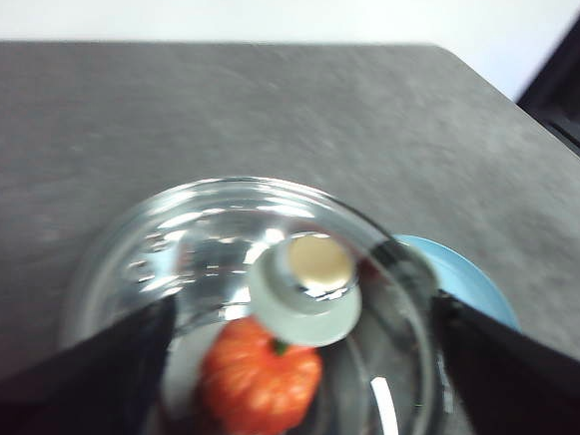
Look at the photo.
How far apart, point to point, are the lid knob @ (306, 287) and the pumpkin @ (259, 376), in centimetres? Digits only.
7.7
Tell me if the spot at pixel (364, 390) is nearer to the camera than 20cm.
Nope.
If I'm looking through this camera, how far away is the spot at pixel (92, 302), in centimetres? Digits only.
26.3
How far do you reckon the spot at pixel (92, 302) is from the spot at pixel (83, 348), in centimetres? Digits only.
18.1
Would you say the lid knob @ (306, 287) is behind the spot at pixel (232, 419), depth-wise, from the camera's view?
Nope.
Need to know the nearer one: the spot at pixel (509, 189) or the pumpkin @ (259, 376).
pumpkin @ (259, 376)
Tell me the distance between the spot at pixel (509, 189) and the spot at pixel (232, 419). Use centimetres. Digits only.
63.1
